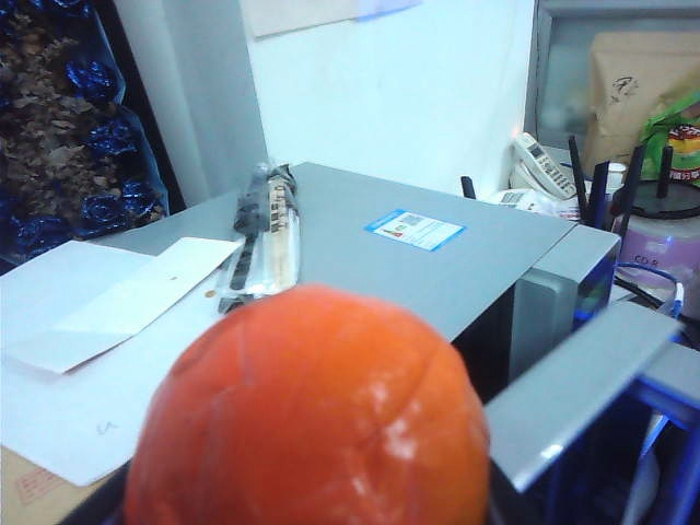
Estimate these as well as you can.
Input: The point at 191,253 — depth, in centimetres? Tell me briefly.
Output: Approximately 34.9 centimeters.
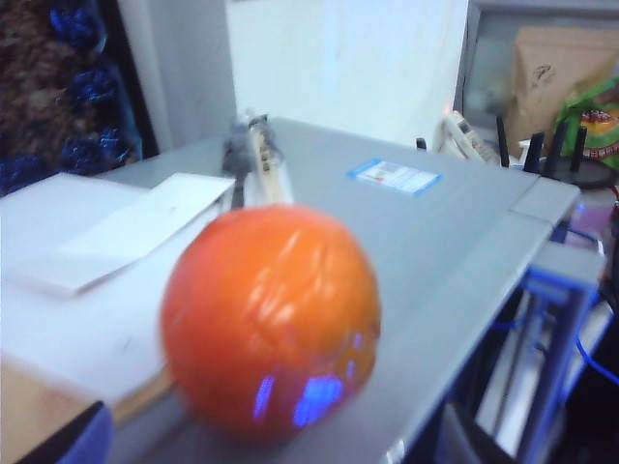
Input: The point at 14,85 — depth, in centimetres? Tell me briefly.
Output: Approximately 45.6 centimeters.
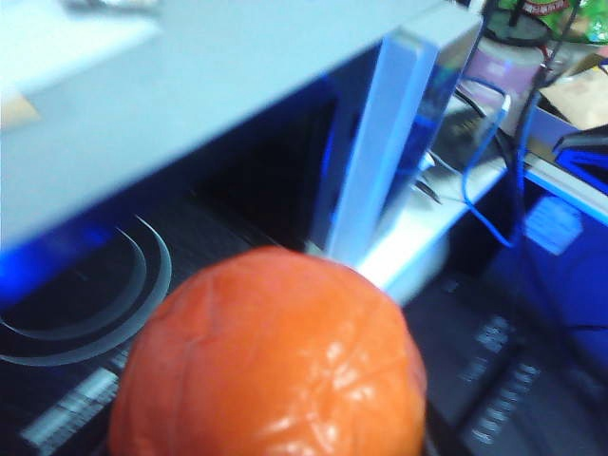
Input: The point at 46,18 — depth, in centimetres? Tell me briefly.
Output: Approximately 21.9 centimeters.
